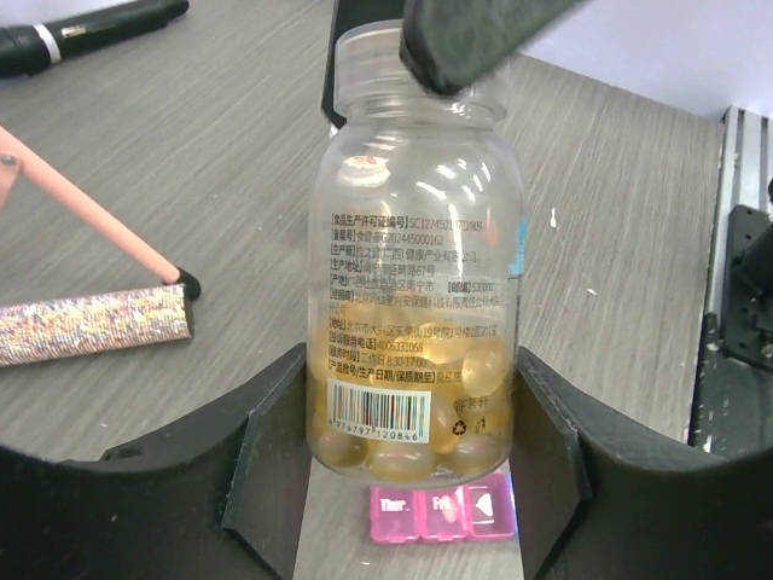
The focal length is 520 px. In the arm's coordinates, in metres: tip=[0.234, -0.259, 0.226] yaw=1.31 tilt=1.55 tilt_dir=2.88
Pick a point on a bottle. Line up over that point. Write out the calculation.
Bottle: pixel (416, 230)
Going straight down, the gripper lands at: (406, 355)
Gap right in the image ~ -0.003 m
Gap up in the image ~ -0.008 m, after correcting for the viewing angle (in raw pixels, the point is above the landing spot)
Image right, in the arm's axes = (cos(yaw), sin(yaw)) = (cos(1.31), sin(1.31)) = (0.258, 0.966)
Image up, in the arm's axes = (-sin(yaw), cos(yaw)) = (-0.966, 0.258)
Move = gap right * image right + gap up * image up = -0.003 * (0.258, 0.966) + (-0.008) * (-0.966, 0.258) = (0.007, -0.005) m
Target = tip + move = (0.234, -0.259) + (0.007, -0.005) = (0.241, -0.264) m
Length of the move = sqrt(0.007**2 + (-0.005)**2) = 0.009 m
Lined up before the move (within 0.02 m)? 0.009 < 0.02, so yes
